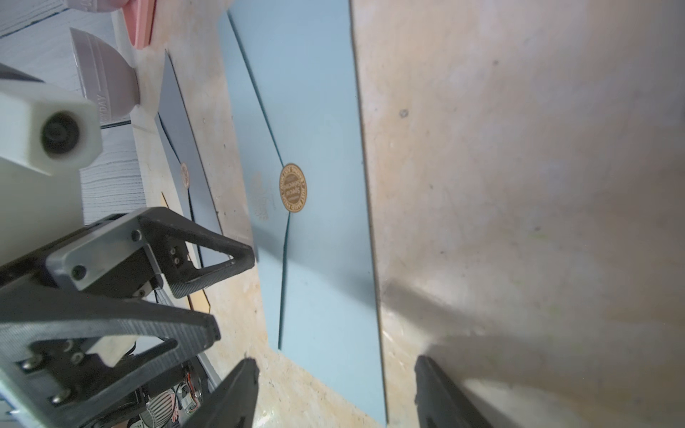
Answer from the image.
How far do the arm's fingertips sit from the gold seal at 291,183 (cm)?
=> 8.6
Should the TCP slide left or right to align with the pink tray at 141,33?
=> left
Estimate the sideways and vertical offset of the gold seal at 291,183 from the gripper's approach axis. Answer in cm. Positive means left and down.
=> [+2.7, -4.9]
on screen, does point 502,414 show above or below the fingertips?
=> below
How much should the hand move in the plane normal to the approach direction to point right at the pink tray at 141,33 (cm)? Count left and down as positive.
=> [+21.6, -14.7]
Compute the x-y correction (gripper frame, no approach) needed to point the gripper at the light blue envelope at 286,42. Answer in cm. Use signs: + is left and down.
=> [+2.6, -11.0]
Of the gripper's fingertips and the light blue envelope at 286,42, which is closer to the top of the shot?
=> the light blue envelope at 286,42
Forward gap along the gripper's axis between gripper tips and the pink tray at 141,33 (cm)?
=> 25.8
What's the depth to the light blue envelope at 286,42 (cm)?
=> 11.5
